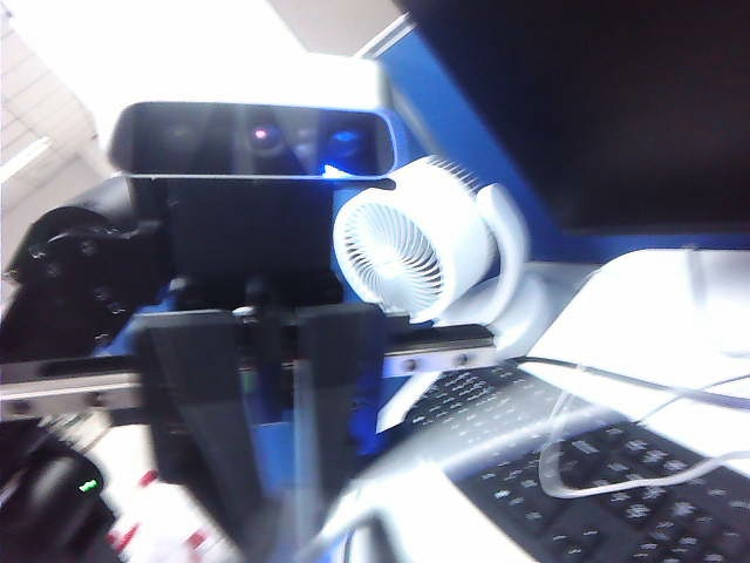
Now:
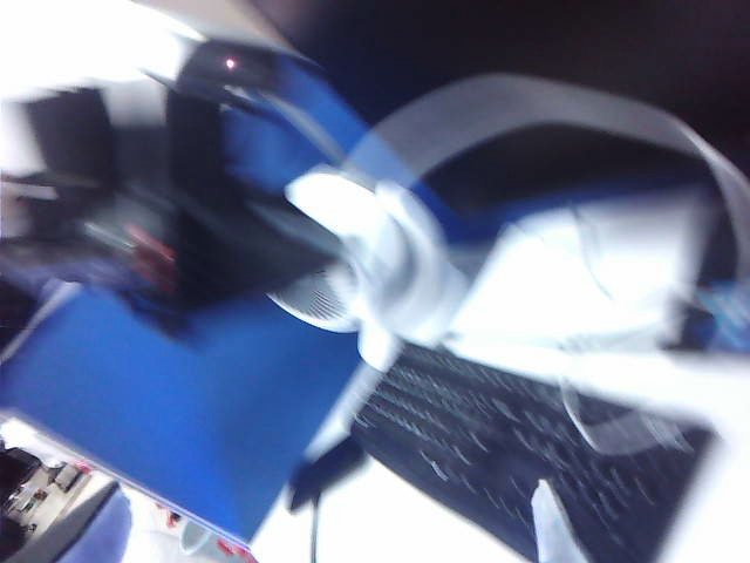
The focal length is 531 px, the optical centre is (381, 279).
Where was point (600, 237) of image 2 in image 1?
[719, 288]
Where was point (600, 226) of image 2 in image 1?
[720, 277]
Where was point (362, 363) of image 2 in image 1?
hidden
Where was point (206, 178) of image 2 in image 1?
moved
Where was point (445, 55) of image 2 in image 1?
[613, 71]
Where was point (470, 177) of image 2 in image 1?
[597, 201]
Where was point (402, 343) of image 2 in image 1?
hidden
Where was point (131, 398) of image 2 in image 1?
hidden
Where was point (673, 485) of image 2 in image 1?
out of view
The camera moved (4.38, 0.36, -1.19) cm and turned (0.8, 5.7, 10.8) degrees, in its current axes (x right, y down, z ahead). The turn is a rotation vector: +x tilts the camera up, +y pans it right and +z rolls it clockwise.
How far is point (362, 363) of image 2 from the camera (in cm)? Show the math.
In image 1: hidden, so can't triangulate
Depth by eye ~ 85.7 cm
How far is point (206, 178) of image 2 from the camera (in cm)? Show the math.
In image 1: it moved, so can't triangulate
Depth by eye ~ 22.6 cm
